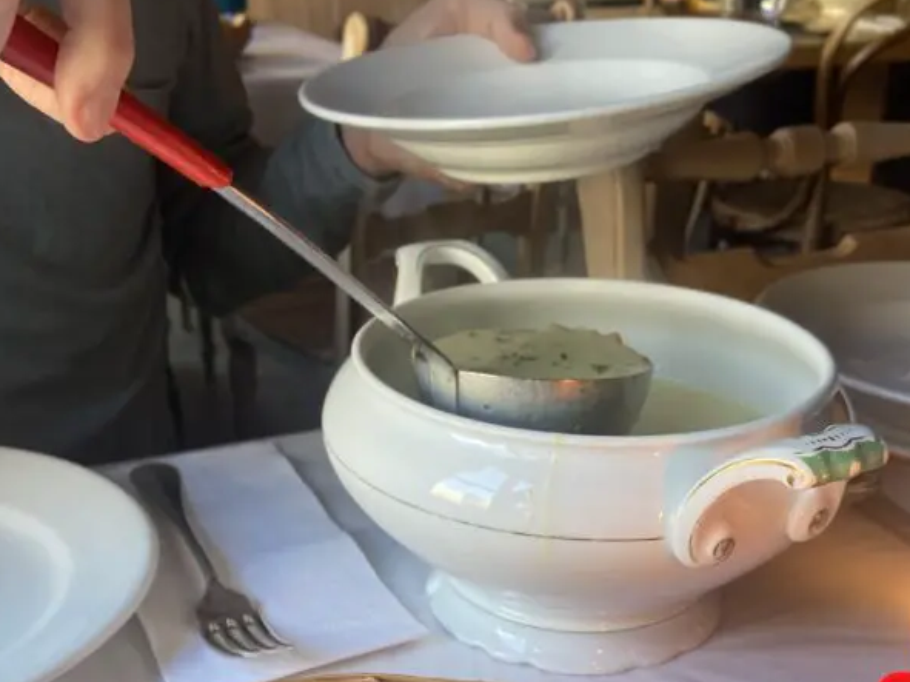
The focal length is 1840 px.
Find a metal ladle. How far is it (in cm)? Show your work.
Position in the image: (428, 357)
Endpoints: (6, 46), (627, 430)
Apparent size = sqrt((627 - 6)^2 + (430 - 46)^2) = 730 px
Physical size: about 29.2 cm
Depth = focal length * physical size / apparent size = 1840 * 29.2 / 730 = 73.6 cm
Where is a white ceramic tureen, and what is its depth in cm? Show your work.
Position in the image: (595, 499)
Endpoints: (334, 465), (878, 465)
Apparent size = 878 - 334 = 544 px
Physical size: about 21.4 cm
Depth = focal length * physical size / apparent size = 1840 * 21.4 / 544 = 72.4 cm
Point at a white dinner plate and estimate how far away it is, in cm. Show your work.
Position in the image: (547, 93)
Endpoints: (307, 108), (784, 56)
Apparent size = sqrt((784 - 307)^2 + (108 - 56)^2) = 480 px
Physical size: about 23.1 cm
Depth = focal length * physical size / apparent size = 1840 * 23.1 / 480 = 88.5 cm
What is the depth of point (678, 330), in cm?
85.3
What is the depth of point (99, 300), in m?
1.16
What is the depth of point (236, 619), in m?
0.77
